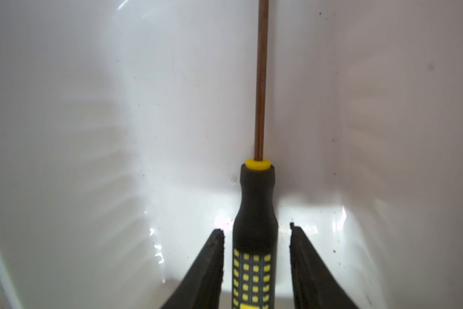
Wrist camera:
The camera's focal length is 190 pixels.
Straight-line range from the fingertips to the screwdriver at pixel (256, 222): 0.4 inches.
